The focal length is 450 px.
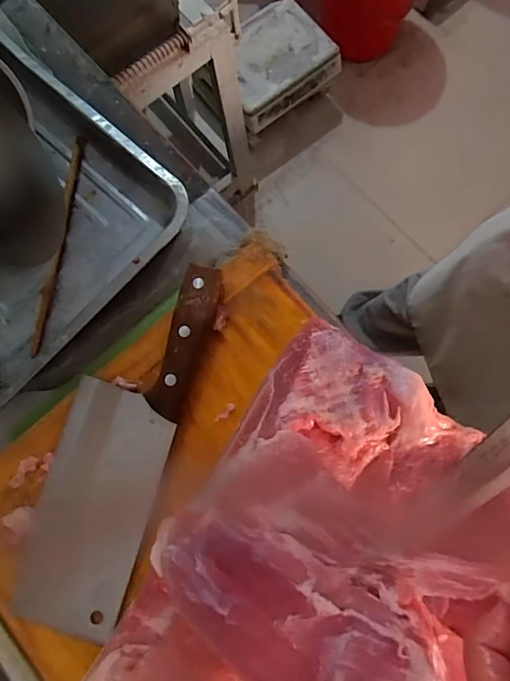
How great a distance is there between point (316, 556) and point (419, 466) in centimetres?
11.1

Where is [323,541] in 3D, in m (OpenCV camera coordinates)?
(0.039, 0.113, 0.256)

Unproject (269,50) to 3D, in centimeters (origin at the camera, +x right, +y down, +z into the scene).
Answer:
(4.2, -83.7, 131.4)

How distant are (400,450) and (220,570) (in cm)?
15.7

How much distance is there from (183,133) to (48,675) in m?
1.45

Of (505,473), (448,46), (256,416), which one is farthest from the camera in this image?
(448,46)

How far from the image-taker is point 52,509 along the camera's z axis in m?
0.37

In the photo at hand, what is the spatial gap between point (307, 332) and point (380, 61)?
1.58 m

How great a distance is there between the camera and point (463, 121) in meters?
1.70

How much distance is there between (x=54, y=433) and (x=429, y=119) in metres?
1.72

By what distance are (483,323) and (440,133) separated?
52.27 inches

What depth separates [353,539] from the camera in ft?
0.84

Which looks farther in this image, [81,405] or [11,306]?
[11,306]

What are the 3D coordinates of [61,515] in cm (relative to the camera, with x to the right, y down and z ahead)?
(-15.9, 14.3, 37.2)

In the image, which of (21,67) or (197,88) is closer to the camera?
(21,67)

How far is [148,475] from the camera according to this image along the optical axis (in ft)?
1.23

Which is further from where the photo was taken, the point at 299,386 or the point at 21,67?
the point at 21,67

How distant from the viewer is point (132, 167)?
45.2 centimetres

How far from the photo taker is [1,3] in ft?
1.72

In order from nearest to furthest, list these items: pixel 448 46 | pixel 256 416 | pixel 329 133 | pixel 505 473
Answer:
1. pixel 505 473
2. pixel 256 416
3. pixel 329 133
4. pixel 448 46

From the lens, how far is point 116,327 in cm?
43.5

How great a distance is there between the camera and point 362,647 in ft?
0.75

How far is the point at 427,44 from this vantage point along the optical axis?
5.304ft
